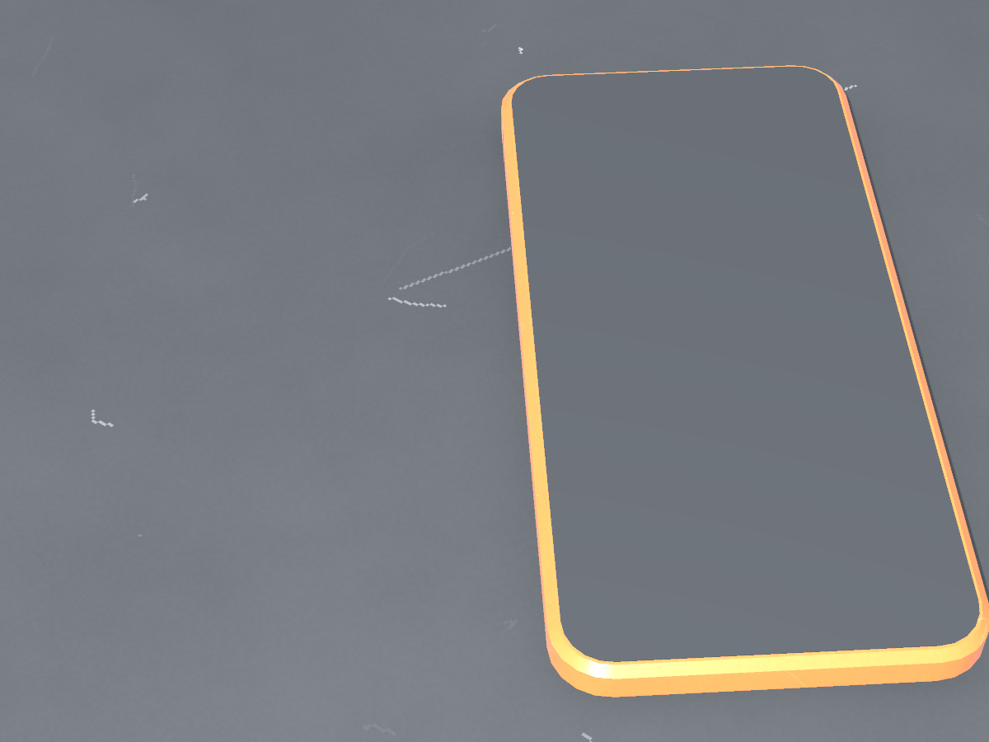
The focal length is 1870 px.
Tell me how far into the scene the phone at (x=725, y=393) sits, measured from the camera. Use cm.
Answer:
31.4
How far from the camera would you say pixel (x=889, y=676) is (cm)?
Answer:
28.2
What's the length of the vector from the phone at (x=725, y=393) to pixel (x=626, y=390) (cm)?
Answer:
1.7
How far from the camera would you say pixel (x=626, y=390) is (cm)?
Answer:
31.4
